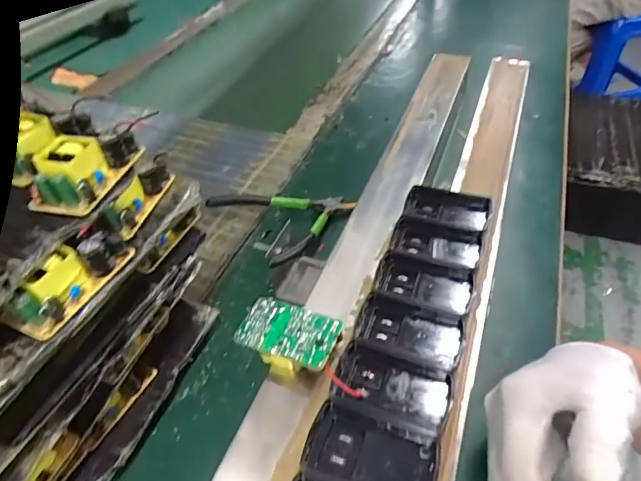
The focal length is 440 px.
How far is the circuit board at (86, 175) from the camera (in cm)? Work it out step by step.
Endpoints: (33, 157), (140, 156)
True size ≈ 5.9 cm
Size in pixels = √((140 − 33)² + (157 − 156)²) = 107 px
Distance from the camera = focal length × true size ÷ size in pixels = 440 × 5.9 ÷ 107 = 24.3 cm
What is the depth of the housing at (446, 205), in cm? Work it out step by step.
Endpoints: (405, 199), (489, 216)
True size ≈ 7.3 cm
Size in pixels = √((489 − 405)² + (216 − 199)²) = 86 px
Distance from the camera = focal length × true size ÷ size in pixels = 440 × 7.3 ÷ 86 = 37.3 cm
